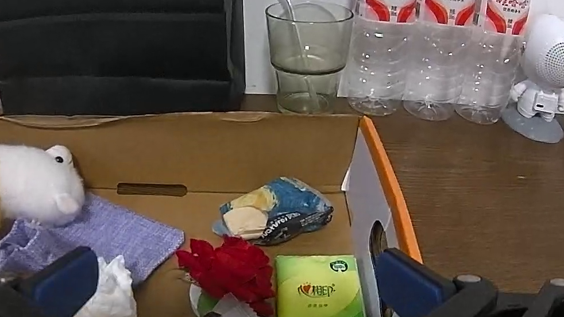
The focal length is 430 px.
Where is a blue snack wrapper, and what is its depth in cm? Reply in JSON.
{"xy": [278, 209], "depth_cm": 28.6}
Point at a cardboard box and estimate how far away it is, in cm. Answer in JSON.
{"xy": [174, 149], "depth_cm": 32.2}
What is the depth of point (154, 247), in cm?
28.4
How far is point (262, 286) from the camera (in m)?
0.219
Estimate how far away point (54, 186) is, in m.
0.284
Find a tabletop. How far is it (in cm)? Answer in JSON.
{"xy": [525, 195], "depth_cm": 32.2}
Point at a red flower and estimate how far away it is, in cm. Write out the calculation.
Position in the image: (233, 270)
Edges: (179, 249), (272, 285)
Size in pixels = √((272 − 179)² + (285 − 249)²) = 100 px
Physical size ≈ 5.4 cm
Depth = focal length × physical size / size in pixels = 430 × 5.4 / 100 = 23.2 cm
